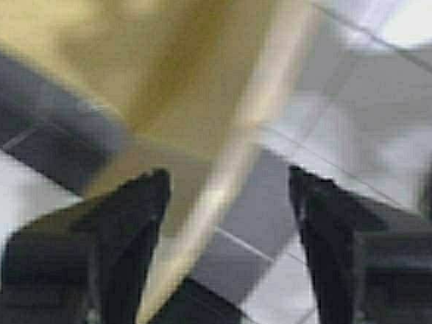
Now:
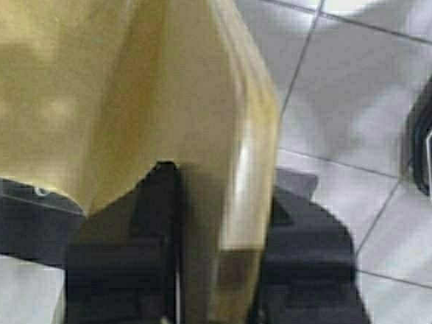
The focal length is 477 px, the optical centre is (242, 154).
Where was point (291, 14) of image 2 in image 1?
[346, 32]
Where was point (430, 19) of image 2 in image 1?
out of view
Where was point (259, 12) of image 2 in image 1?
[319, 24]
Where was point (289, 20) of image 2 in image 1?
[344, 38]
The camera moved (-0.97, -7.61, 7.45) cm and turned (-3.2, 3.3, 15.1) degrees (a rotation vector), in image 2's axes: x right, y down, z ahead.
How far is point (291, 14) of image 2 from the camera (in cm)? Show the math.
Same point in image 1: (346, 32)
Lens distortion: small
Without the rotation = (346, 32) rotated by (3.2, -3.3, -15.1) degrees = (280, -15)
Parallax in y = -15 − 14 = -29 px
Pixels from centre = -15 − 154 = -169 px
Depth = (focal length × move down − pixels from centre × move ahead) ÷ parallax = (477 × (-7.61) − (-169) × 7.45) ÷ (-29) = (-3629.97 − (-1259.05)) ÷ (-29) = -2370.92 ÷ (-29) = 81.8 cm
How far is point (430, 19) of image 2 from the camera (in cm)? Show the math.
Same point in image 1: out of view, so can't triangulate
Depth ≈ 80.9 cm
